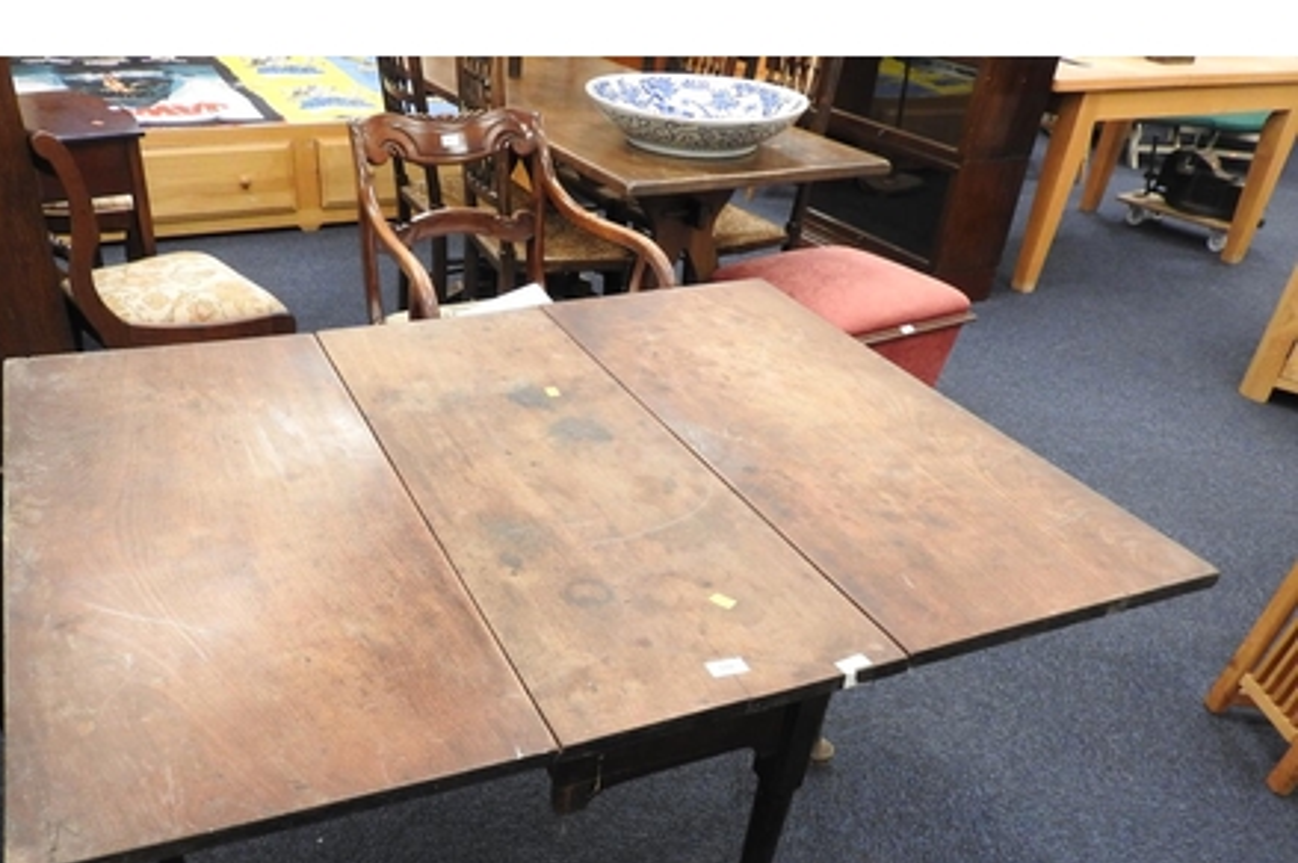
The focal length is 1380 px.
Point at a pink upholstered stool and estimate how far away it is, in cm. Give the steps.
Location: (870, 302)
Endpoints: (728, 264), (956, 335)
Size in the image = √((956 − 728)² + (335 − 264)²) = 239 px
Real size ≈ 44.4 cm
Distance from the camera = focal length × real size ÷ size in the image = 1380 × 44.4 ÷ 239 = 256.4 cm
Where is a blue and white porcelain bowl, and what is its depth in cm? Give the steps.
Location: (696, 113)
Endpoints: (589, 96), (796, 119)
Size in the image = √((796 − 589)² + (119 − 96)²) = 208 px
Real size ≈ 37.7 cm
Distance from the camera = focal length × real size ÷ size in the image = 1380 × 37.7 ÷ 208 = 250.1 cm
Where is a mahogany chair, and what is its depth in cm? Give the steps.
Location: (486, 211)
Endpoints: (356, 178), (666, 258)
Size in the image = √((666 − 356)² + (258 − 178)²) = 320 px
Real size ≈ 52.2 cm
Distance from the camera = focal length × real size ÷ size in the image = 1380 × 52.2 ÷ 320 = 225.1 cm
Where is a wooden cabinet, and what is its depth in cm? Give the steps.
Location: (935, 161)
Endpoints: (885, 255), (991, 57)
Size in the image = √((991 − 885)² + (255 − 57)²) = 225 px
Real size ≈ 57.1 cm
Distance from the camera = focal length × real size ÷ size in the image = 1380 × 57.1 ÷ 225 = 350.2 cm
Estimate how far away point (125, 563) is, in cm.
142.6
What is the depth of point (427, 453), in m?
1.60
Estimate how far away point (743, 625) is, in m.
1.40
